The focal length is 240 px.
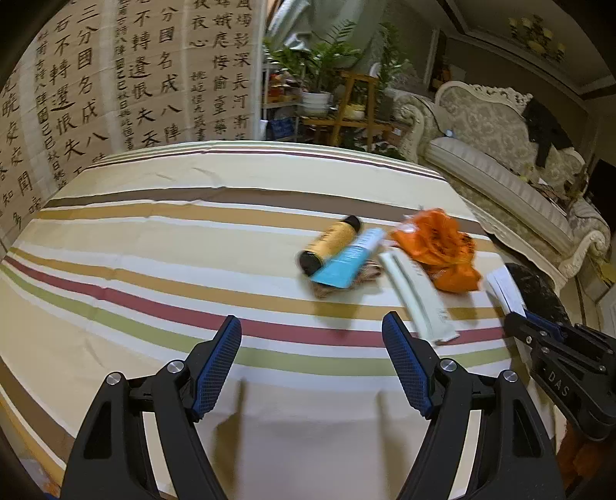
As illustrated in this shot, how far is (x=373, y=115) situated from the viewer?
1088mm

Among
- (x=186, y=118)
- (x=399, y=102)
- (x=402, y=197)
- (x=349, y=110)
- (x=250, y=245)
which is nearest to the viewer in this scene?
(x=250, y=245)

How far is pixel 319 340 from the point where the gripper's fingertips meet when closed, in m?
0.023

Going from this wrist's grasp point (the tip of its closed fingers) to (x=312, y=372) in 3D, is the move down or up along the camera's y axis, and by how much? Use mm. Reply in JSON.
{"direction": "down", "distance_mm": 32}

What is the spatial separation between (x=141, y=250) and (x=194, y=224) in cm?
5.9

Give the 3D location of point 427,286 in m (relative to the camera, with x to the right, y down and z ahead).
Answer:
(0.094, 0.023, 0.174)

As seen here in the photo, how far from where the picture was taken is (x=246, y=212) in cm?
22.8

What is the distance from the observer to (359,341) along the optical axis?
14.6 centimetres

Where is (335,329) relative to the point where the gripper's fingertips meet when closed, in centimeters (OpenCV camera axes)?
(1.7, 1.2, 2.0)

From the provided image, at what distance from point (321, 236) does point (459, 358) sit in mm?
142

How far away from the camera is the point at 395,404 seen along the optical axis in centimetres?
11.6

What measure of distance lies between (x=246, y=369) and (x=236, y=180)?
0.226m

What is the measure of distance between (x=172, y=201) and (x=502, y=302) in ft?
1.191

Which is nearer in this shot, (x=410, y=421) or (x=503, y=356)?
(x=410, y=421)

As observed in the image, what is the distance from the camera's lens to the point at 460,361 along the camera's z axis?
5.31 inches

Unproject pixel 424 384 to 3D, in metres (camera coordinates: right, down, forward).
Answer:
(0.039, 0.043, 0.066)

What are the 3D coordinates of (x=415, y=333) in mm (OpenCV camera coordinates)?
(74, 53, 151)

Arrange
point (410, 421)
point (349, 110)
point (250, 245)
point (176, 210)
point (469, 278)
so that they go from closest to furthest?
1. point (410, 421)
2. point (469, 278)
3. point (250, 245)
4. point (176, 210)
5. point (349, 110)

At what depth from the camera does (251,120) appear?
917 mm

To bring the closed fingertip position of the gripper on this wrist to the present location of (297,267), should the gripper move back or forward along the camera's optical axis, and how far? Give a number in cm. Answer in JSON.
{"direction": "forward", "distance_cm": 5.4}

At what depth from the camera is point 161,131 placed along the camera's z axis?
0.655 metres

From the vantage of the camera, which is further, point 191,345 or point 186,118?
point 186,118

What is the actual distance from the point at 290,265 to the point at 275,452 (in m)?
0.134

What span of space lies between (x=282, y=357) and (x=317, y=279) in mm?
56

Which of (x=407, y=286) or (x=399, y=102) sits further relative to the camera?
(x=399, y=102)

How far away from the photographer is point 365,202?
26.3 centimetres

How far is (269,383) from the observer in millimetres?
121
